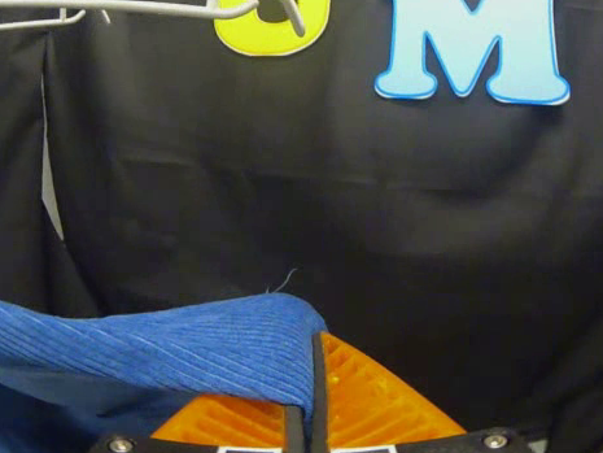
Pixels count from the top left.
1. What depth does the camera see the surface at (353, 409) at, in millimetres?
Around 105 millimetres.
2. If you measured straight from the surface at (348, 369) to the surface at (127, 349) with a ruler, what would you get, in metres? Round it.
Looks like 0.07 metres.
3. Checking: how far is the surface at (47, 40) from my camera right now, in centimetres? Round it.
Its depth is about 90 centimetres.
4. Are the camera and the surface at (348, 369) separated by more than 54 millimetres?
Yes
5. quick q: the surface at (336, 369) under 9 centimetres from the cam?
No
